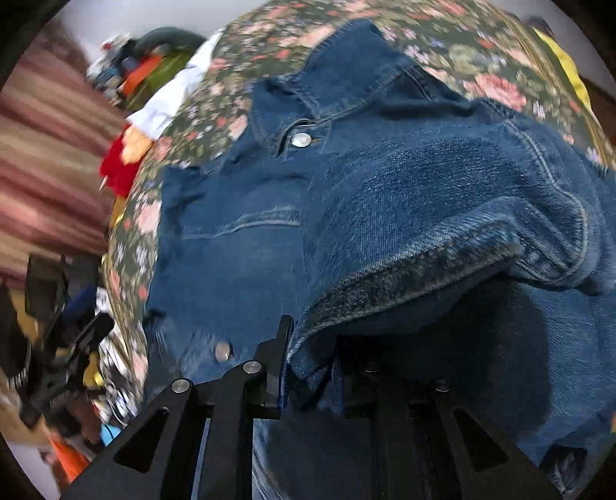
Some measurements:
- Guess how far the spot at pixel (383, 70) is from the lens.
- 13.9 cm.
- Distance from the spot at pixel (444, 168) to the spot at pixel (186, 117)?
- 45.3 cm.
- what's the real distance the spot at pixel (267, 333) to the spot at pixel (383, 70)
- 22.0 cm.
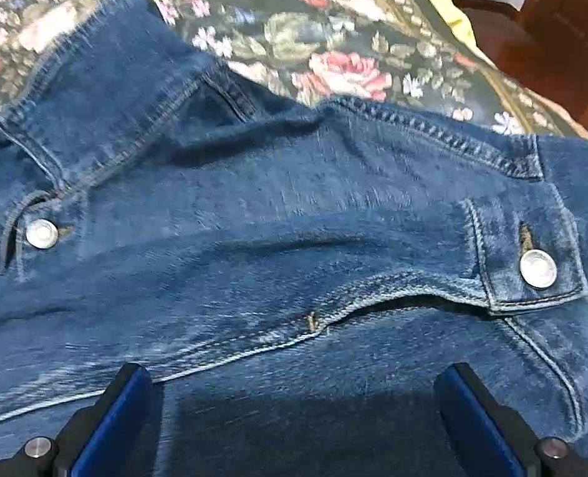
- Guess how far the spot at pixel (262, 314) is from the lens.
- 13.6 cm.
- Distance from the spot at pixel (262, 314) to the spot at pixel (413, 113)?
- 13.2 cm.
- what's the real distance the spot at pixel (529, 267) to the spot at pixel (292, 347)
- 9.8 cm.
